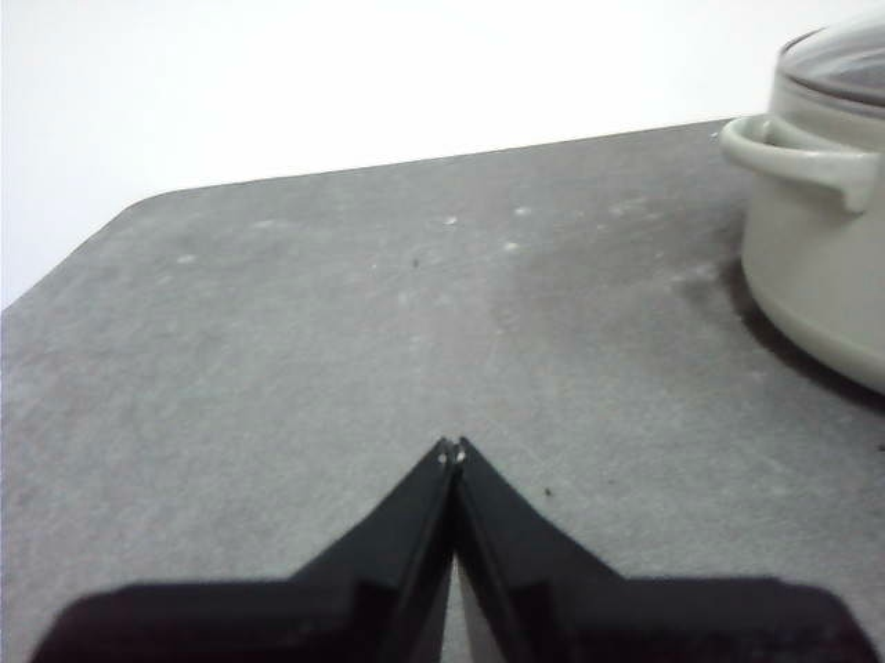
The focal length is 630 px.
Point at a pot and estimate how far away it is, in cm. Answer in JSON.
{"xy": [830, 236], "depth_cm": 27.3}
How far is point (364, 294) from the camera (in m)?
0.46
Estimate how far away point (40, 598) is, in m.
0.27
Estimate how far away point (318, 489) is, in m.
0.30
